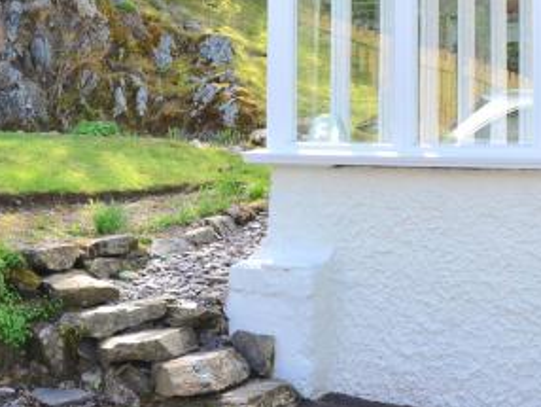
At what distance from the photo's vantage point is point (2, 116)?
38.7 feet

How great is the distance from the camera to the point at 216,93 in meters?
12.9

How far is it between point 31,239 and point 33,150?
2.91 metres

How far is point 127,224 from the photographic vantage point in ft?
25.7

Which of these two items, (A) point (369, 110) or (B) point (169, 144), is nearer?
(A) point (369, 110)

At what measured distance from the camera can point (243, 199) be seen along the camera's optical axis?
9.05 meters

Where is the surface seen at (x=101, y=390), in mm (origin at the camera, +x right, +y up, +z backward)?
(-933, -1029, -5924)

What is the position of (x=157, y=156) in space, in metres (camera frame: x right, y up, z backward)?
(-1.08, 0.45, -10.25)

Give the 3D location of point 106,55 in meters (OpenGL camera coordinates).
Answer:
(-1.97, 1.78, -12.76)

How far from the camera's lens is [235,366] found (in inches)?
233

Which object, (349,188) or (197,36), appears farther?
(197,36)

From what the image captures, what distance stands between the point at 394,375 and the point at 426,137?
51.5 inches

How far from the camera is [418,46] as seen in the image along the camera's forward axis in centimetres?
596

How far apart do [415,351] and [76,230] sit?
259cm

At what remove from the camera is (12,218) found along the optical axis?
746 cm

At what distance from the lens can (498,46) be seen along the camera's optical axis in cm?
575

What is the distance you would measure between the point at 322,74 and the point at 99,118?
643cm

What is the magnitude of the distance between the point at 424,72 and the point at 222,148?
557cm

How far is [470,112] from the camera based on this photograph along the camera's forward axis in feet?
19.0

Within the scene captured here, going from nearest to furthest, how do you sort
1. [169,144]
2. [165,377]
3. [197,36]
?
1. [165,377]
2. [169,144]
3. [197,36]

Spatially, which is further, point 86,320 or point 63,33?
point 63,33

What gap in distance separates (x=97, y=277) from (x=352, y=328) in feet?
5.41

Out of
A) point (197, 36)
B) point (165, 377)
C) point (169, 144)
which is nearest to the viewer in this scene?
point (165, 377)
